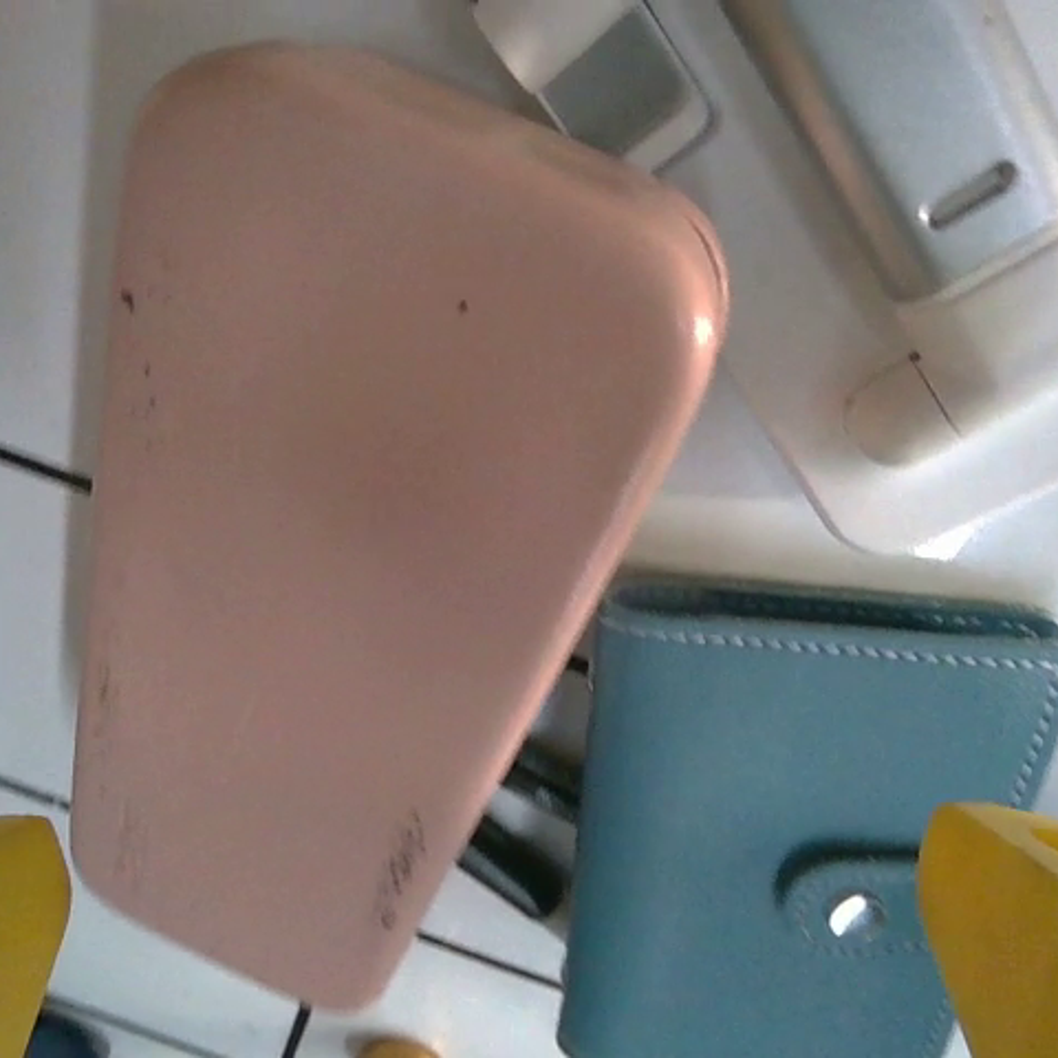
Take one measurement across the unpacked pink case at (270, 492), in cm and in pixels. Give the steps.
Real size ≈ 6.8 cm
Edge pixels: (105, 414), (576, 639)
Size in pixels = √((576 − 105)² + (639 − 414)²) = 522 px
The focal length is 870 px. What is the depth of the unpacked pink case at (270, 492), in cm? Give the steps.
Distance from the camera = focal length × real size / size in pixels = 870 × 6.8 / 522 = 11.3 cm
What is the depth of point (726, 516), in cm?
14.4
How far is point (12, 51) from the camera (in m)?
0.128
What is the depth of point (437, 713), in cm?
12.3
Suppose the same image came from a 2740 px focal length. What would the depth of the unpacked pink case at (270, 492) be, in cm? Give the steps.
Distance from the camera = focal length × real size / size in pixels = 2740 × 6.8 / 522 = 35.7 cm
